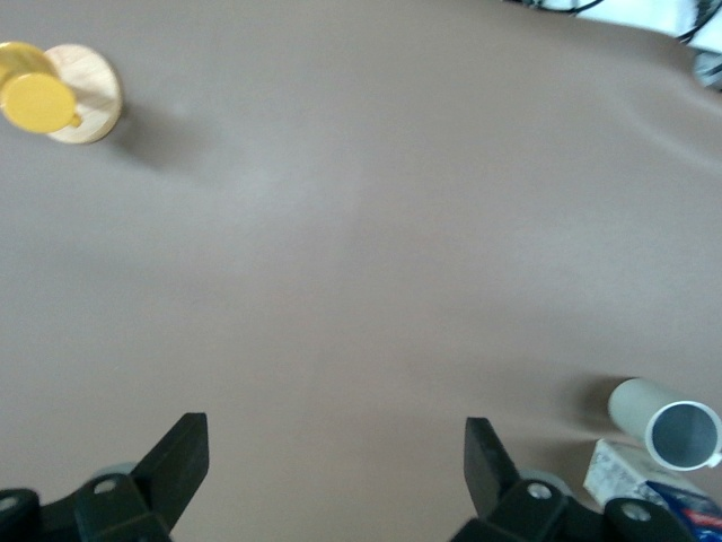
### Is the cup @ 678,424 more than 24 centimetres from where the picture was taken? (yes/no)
yes

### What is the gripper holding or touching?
The gripper doesn't appear to be holding anything.

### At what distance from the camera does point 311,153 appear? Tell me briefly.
59.1 centimetres from the camera.

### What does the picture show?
A robot gripper's two open black fingers are over a plain greyish-beige surface, with a yellow cup-like item by a round wooden disc at the top left, and a pale cup and a small box at the lower right.

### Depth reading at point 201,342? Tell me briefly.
Roughly 62.1 centimetres.

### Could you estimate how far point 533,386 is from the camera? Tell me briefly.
About 59.9 centimetres.

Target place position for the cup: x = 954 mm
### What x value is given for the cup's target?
954 mm

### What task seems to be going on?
Unclear, perhaps moving cups

